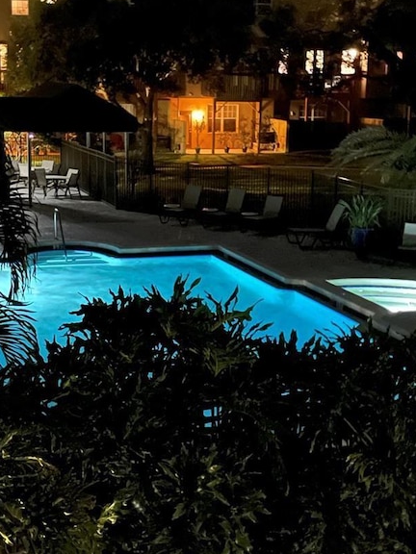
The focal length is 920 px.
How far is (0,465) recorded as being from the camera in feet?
11.8

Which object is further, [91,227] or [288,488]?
[91,227]

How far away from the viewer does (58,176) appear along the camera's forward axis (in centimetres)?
2575

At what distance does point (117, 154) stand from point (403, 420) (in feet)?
113

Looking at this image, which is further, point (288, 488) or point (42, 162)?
point (42, 162)

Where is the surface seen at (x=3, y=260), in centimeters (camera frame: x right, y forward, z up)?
(-125, 563, 10)

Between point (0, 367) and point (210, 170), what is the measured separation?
2606cm

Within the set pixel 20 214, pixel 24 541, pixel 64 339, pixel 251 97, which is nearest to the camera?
pixel 24 541

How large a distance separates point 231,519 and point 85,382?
868 millimetres

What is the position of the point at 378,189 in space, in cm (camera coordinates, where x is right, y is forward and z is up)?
(336, 1842, 171)

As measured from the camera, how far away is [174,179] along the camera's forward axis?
26985 mm

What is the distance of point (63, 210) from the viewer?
72.2 ft

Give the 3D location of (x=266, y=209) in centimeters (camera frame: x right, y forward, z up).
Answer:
(119, 1898, 138)

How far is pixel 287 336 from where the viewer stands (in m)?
12.7

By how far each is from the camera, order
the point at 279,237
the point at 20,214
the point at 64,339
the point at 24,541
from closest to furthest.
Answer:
the point at 24,541 → the point at 20,214 → the point at 64,339 → the point at 279,237

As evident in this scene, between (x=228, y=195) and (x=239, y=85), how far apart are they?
78.7 ft

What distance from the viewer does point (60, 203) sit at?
23.4 meters

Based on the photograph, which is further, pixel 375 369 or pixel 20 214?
pixel 20 214

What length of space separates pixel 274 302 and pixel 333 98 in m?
29.7

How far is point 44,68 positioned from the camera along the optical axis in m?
29.1

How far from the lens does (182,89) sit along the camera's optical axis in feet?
103

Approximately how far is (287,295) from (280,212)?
513 centimetres

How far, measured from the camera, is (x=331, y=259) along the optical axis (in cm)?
1615
